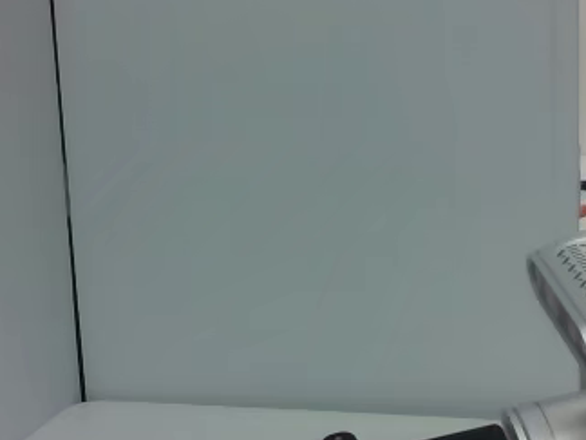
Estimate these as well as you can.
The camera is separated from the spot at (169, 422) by 86 cm.
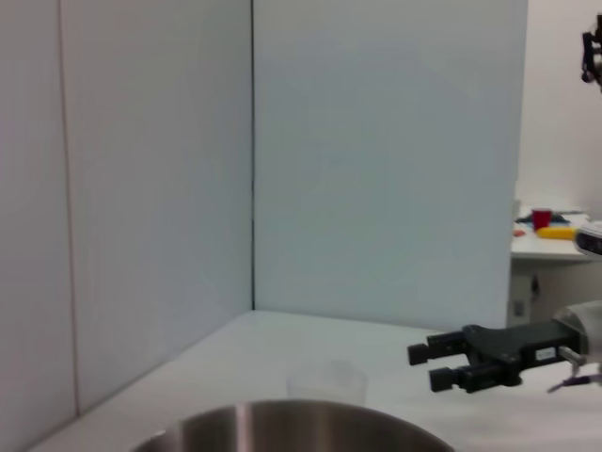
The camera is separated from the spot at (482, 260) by 83 cm.
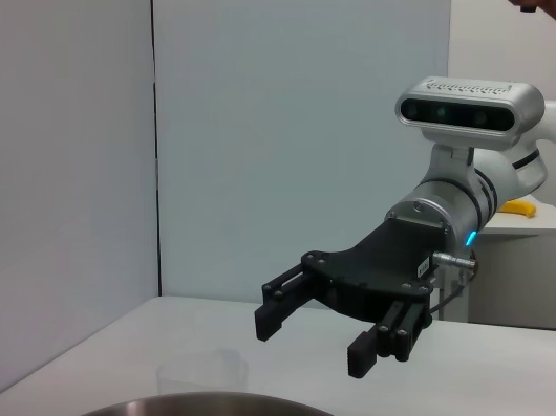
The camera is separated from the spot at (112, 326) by 82 cm.
